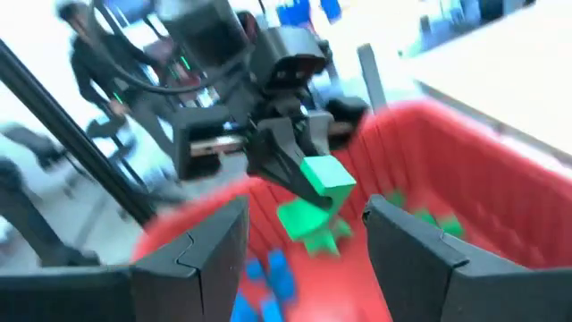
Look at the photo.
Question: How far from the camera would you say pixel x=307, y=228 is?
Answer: Around 25.3 centimeters.

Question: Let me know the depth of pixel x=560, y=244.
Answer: Around 32.9 centimeters.

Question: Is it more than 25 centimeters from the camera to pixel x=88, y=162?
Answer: Yes.

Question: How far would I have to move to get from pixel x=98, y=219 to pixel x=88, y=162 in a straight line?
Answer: Around 299.6 centimeters.

